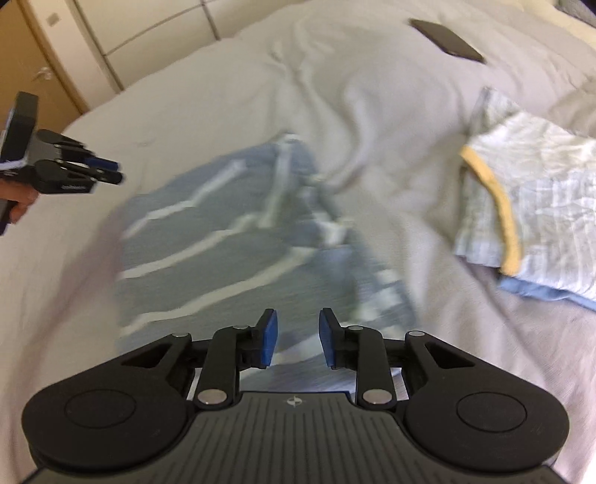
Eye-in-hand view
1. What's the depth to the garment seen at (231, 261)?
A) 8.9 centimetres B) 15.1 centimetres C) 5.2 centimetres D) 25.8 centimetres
D
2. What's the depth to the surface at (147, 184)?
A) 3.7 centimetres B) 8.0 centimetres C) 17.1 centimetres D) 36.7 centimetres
D
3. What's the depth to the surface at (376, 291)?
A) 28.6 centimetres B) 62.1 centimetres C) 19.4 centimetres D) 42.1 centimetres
C
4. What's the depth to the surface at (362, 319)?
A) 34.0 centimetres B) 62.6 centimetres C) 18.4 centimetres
C
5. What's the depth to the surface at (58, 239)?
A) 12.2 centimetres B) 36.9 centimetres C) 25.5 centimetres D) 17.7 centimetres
B
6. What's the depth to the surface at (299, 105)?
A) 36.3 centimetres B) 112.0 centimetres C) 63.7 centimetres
A
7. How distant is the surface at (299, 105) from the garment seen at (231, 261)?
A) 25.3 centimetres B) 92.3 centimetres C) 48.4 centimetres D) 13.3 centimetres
A
